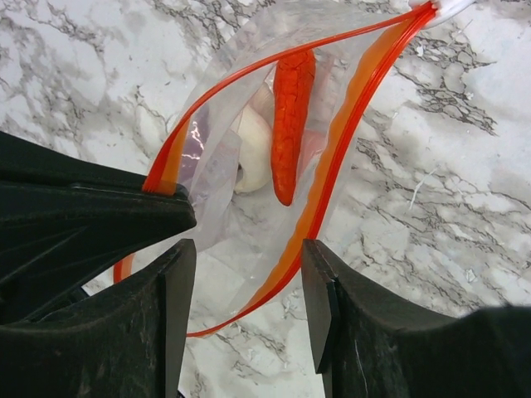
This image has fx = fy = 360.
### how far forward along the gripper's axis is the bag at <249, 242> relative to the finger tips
11.0 cm in the pointing direction.

